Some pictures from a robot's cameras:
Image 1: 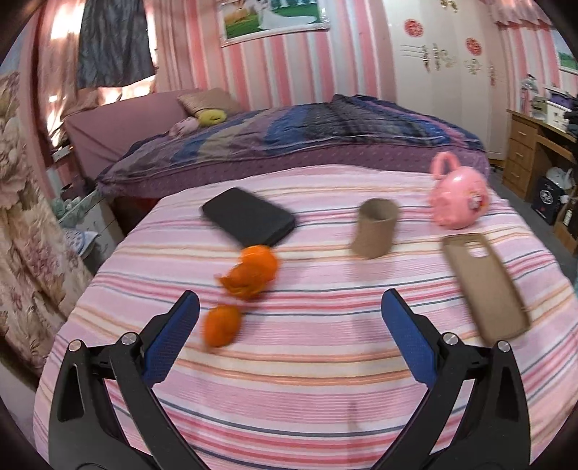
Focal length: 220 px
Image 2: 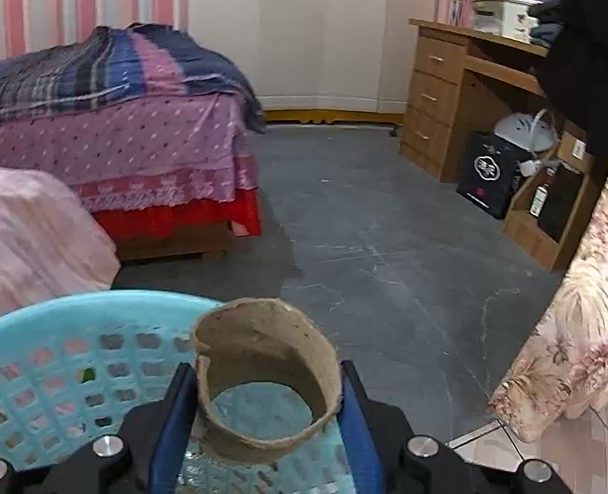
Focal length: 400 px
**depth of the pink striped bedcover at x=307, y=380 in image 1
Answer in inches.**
Looks like 5.3 in.

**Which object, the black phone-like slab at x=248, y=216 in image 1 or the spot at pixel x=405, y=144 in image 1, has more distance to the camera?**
I'd go with the spot at pixel x=405, y=144 in image 1.

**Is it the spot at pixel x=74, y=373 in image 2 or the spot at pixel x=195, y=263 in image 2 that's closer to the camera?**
Closer: the spot at pixel x=74, y=373 in image 2

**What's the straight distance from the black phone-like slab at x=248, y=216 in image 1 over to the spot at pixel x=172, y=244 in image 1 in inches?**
Around 4.7 in.

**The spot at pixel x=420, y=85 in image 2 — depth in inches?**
The spot at pixel x=420, y=85 in image 2 sits about 71.6 in away.

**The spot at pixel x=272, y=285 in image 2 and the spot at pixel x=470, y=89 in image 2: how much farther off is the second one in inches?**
Looks like 21.1 in.

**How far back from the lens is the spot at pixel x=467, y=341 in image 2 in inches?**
36.3 in.

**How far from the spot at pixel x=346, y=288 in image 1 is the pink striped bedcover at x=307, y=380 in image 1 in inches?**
roughly 3.7 in

